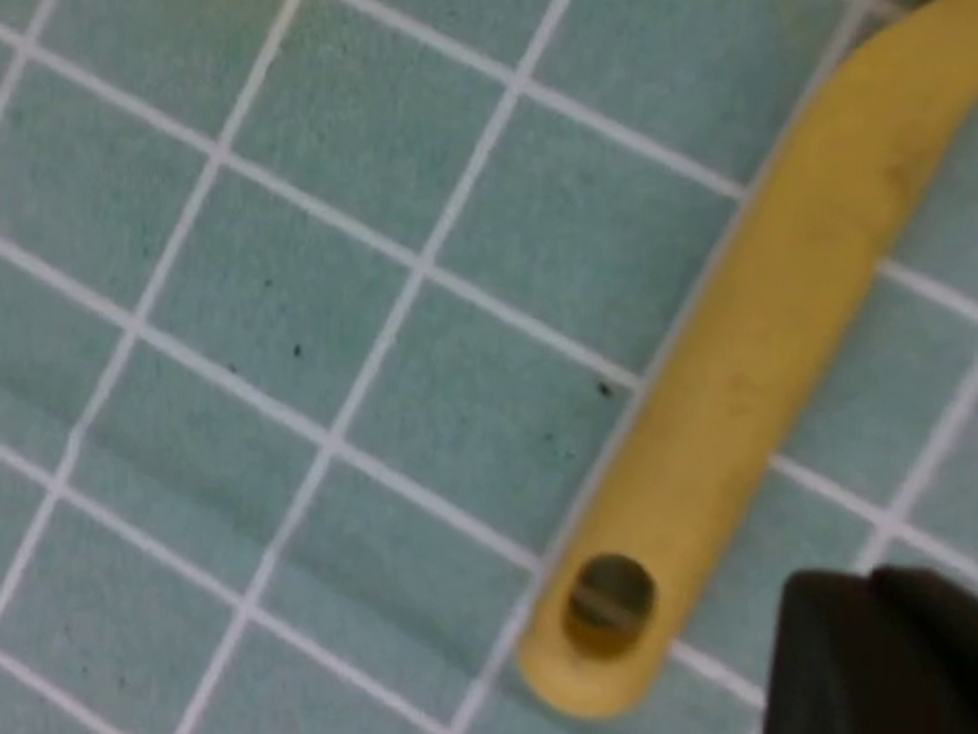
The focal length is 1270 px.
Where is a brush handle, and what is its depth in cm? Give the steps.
Pixel: (842, 190)
Edge pixels: (719, 264), (839, 335)
Span in the image = √((839 − 719)² + (335 − 264)²) = 139 px
True span ≈ 2.4 cm
Depth = focal length × true span ÷ span in the image = 1270 × 2.4 ÷ 139 = 21.9 cm
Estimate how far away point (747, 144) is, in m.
0.24
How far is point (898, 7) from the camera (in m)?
0.23
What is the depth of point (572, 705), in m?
0.24
